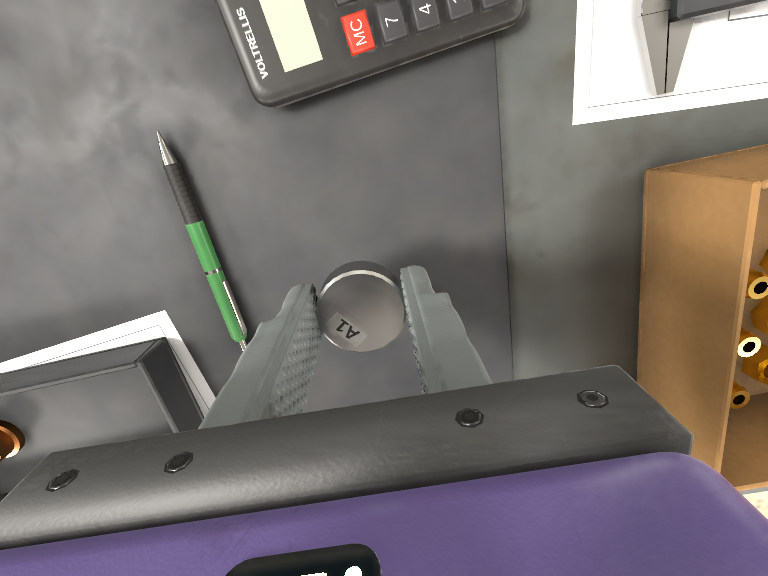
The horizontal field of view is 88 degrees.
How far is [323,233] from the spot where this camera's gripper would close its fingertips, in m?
0.077

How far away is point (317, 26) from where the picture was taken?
19.2cm

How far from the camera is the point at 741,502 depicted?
4.6 cm

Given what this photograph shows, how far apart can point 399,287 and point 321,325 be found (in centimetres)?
3.8

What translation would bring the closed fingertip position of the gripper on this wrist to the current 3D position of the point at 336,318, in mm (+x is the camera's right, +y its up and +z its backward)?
(-10, -8, 12)

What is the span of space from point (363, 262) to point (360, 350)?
0.131 feet

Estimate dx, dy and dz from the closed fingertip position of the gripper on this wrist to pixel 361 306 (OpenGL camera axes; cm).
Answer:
(0.1, -0.3, 1.3)

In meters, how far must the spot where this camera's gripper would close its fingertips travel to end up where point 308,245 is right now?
0.080

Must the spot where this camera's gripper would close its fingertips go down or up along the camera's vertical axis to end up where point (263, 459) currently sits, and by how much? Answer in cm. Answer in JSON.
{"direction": "down", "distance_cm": 2.3}

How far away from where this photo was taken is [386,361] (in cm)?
28.1

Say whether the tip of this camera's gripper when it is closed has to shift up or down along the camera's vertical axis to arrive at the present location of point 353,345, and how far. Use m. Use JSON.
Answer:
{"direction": "down", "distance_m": 0.021}

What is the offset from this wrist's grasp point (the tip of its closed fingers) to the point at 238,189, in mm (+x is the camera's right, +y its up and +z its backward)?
(-76, 64, -50)

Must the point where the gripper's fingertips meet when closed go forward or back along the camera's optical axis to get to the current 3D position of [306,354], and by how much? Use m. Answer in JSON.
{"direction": "back", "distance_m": 0.041}

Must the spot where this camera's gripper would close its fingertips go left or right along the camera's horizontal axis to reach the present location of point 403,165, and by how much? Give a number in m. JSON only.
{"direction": "right", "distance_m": 0.022}

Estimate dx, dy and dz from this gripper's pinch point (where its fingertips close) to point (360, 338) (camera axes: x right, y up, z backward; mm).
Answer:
(0, -18, 8)

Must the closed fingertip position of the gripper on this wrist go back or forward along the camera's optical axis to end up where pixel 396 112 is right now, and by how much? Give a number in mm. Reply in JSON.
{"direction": "forward", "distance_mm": 38}

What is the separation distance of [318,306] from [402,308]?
37 millimetres

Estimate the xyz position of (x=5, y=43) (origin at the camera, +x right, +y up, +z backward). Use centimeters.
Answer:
(-19.6, 12.7, -20.5)

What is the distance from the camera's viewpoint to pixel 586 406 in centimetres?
6.5

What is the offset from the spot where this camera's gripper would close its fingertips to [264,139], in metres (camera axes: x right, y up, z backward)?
(-0.058, 0.090, -0.040)
